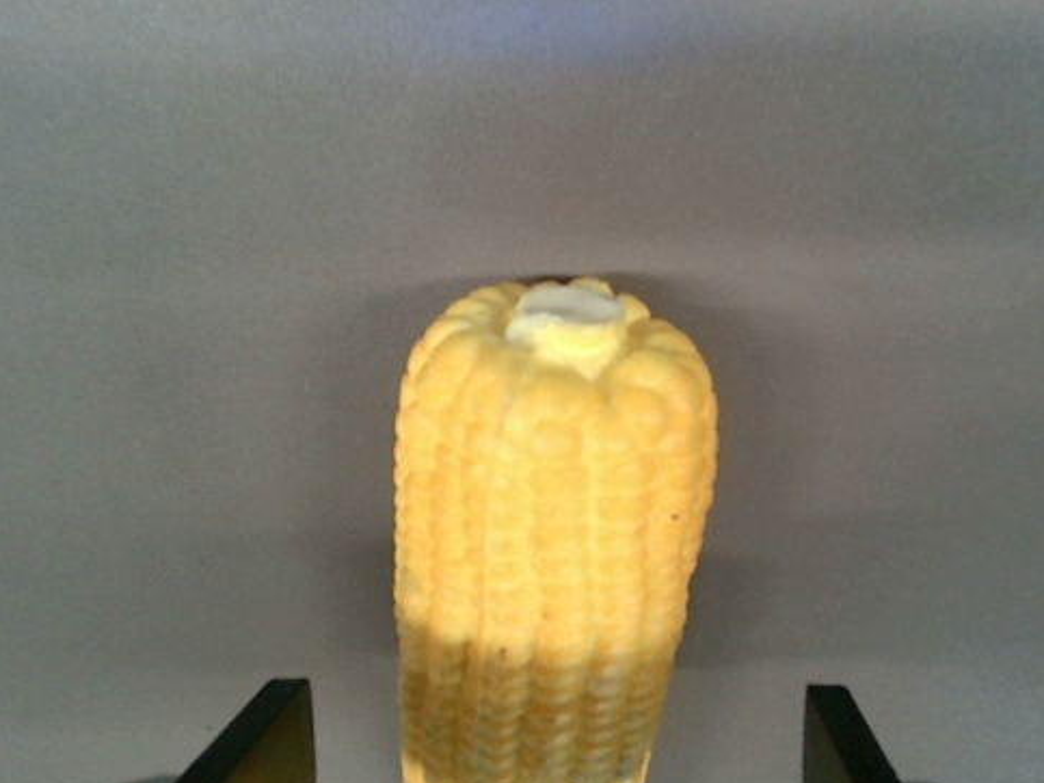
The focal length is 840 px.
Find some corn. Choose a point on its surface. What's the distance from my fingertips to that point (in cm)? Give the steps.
Where the fingertips would meet: pixel (566, 704), depth: about 16.4 cm
Corn: pixel (556, 429), depth: about 11.2 cm
Ahead = object depth - fingertip depth = 11.2 - 16.4 = -5.2 cm
Right of the fingertips: about 0.2 cm
Down from the fingertips: about -5.6 cm
Distance = sqrt(ahead^2 + right^2 + down^2) = sqrt((-5.2)^2 + 0.2^2 + (-5.6)^2) = 7.6 cm
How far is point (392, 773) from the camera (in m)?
0.199
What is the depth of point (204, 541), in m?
0.172
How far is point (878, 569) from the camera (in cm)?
17.3
